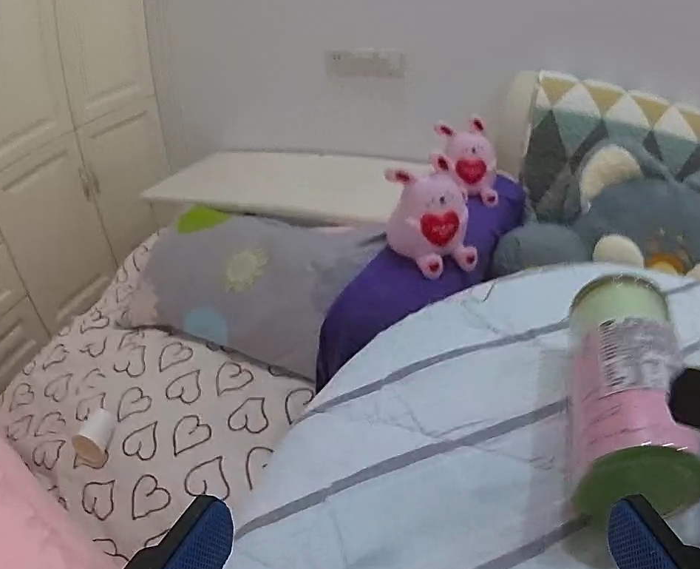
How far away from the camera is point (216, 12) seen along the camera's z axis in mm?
1300

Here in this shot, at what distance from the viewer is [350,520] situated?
0.189m

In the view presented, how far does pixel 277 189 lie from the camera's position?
1.204 meters

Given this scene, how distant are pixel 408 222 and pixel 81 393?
2.659 ft

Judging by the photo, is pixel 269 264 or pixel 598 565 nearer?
pixel 598 565

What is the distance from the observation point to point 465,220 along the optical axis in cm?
62.2

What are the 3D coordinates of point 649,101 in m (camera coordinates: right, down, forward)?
(0.630, -0.443, 0.797)

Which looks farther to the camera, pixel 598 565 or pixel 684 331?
pixel 684 331

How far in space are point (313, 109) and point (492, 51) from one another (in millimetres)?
571

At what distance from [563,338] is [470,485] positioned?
0.444 ft

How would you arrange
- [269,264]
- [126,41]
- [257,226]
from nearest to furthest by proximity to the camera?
[269,264] < [257,226] < [126,41]

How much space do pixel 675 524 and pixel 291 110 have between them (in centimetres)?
144.3

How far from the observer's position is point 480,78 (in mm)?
1048

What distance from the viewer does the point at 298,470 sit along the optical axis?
0.217 metres

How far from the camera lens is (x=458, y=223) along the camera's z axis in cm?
61.2

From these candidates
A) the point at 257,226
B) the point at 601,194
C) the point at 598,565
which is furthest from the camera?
the point at 257,226

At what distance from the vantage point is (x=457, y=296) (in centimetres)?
33.4

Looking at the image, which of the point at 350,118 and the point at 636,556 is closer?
the point at 636,556

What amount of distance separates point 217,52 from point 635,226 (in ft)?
4.508

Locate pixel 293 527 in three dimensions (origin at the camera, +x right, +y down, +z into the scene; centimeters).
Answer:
(-2.9, 11.1, 18.9)

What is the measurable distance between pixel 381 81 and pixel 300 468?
3.875 feet

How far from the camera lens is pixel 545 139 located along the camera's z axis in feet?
2.830

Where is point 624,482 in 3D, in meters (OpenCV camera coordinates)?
(0.113, 0.079, 0.150)
